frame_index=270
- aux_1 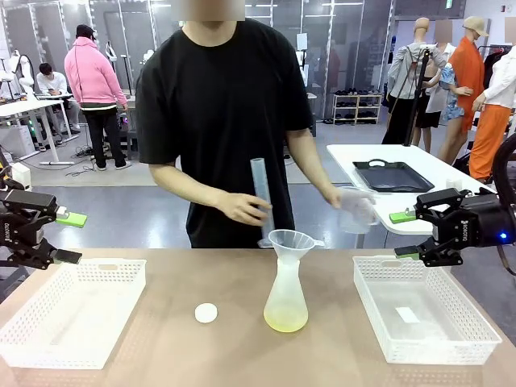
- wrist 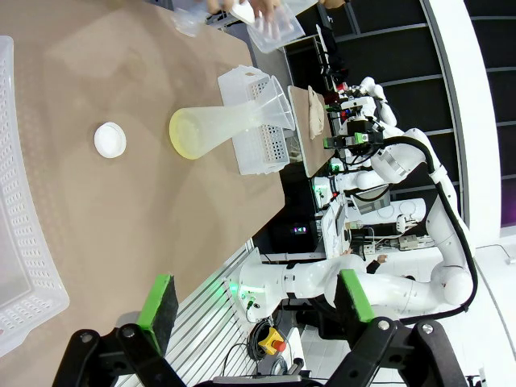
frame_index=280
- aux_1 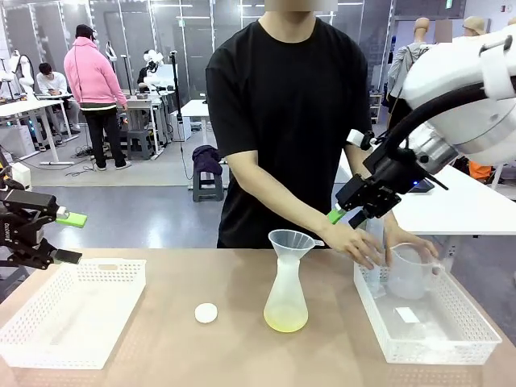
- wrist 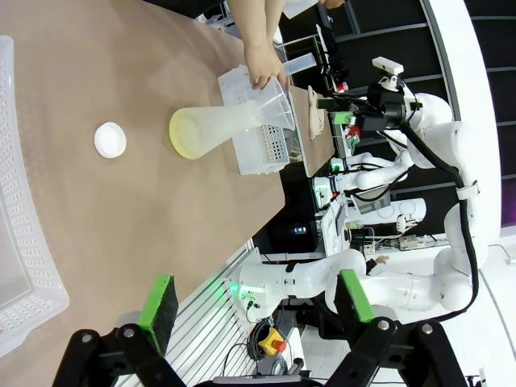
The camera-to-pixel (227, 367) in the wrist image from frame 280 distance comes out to 0.80 meters.
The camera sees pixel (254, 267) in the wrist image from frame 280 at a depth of 0.93 meters.
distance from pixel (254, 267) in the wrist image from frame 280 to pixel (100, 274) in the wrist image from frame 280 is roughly 0.63 meters
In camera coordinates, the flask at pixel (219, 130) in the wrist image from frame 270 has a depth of 0.53 meters.
